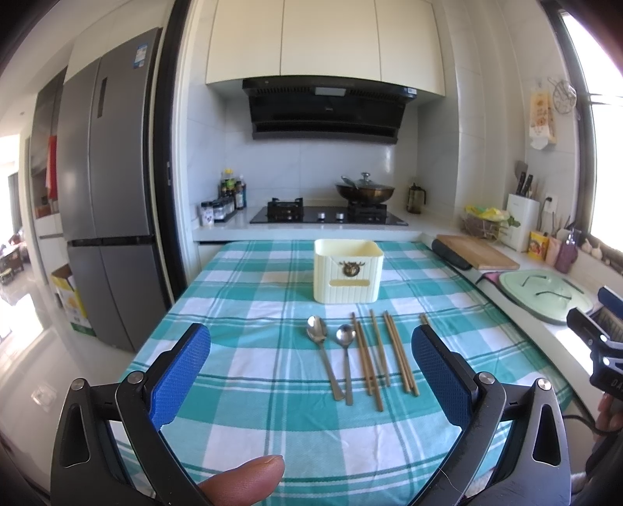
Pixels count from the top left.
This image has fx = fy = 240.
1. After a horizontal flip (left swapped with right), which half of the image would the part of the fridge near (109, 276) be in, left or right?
right
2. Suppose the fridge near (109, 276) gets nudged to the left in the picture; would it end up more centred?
no
